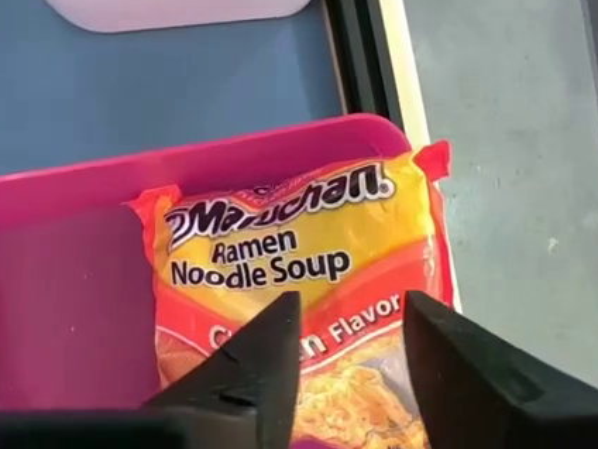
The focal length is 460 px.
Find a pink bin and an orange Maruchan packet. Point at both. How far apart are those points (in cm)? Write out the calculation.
Pink bin: pixel (13, 291), depth ≈ 18.7 cm
Orange Maruchan packet: pixel (332, 235), depth ≈ 13.8 cm
Difference across the image ≈ 13.1 cm
Depth difference = 18.7 - 13.8 = 4.9 cm
Total distance = √(difference across the image² + depth difference²) = √(13.1² + 4.9²) = 14.0 cm
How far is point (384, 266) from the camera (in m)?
0.133
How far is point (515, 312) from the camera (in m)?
1.080
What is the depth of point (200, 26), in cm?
20.7
